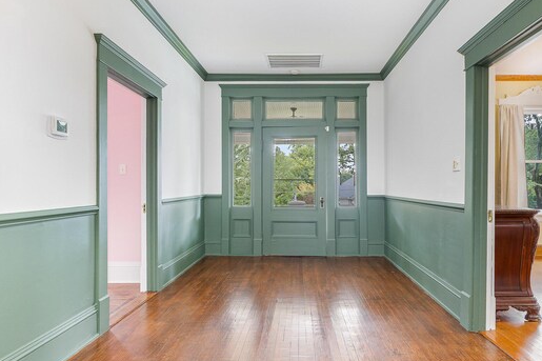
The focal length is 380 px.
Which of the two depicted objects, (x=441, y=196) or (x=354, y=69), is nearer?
(x=441, y=196)

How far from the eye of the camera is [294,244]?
5.95 metres

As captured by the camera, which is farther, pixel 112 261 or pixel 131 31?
pixel 112 261

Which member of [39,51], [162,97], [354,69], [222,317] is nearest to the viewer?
[39,51]

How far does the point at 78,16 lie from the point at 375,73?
4324 mm

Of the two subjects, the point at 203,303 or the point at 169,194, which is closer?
the point at 203,303

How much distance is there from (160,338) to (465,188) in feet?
8.61

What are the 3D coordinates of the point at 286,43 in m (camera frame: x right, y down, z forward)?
(0.20, -1.67, 4.61)

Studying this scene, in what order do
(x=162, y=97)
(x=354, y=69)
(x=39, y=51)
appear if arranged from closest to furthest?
1. (x=39, y=51)
2. (x=162, y=97)
3. (x=354, y=69)

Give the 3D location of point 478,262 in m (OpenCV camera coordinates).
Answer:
(1.61, 0.64, 2.85)

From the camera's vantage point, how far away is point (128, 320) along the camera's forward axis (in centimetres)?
318

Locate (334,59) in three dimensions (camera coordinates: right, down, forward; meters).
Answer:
(0.87, -1.66, 5.17)

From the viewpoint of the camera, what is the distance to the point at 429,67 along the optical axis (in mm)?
3787

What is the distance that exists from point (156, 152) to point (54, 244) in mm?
1758

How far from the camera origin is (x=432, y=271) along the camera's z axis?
148 inches

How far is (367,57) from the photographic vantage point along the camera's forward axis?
5099 millimetres

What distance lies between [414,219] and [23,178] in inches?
150

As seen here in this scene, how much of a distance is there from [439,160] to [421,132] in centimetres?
62

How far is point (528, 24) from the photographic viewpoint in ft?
7.10

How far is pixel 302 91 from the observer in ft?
19.4

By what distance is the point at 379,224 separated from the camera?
5.84 meters

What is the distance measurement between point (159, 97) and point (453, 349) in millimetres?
3534

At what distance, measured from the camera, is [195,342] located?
2.72 meters
